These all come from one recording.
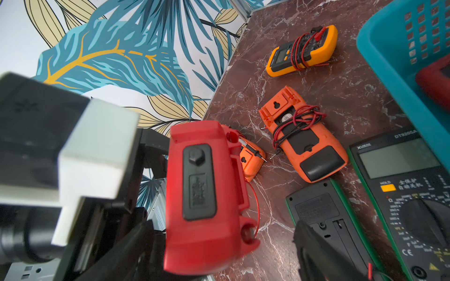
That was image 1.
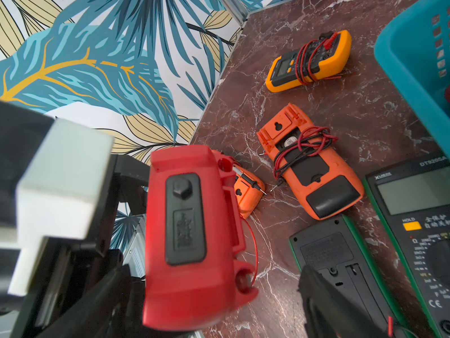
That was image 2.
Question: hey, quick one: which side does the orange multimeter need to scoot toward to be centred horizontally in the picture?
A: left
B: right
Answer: A

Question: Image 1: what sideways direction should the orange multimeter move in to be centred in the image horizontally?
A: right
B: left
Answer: B

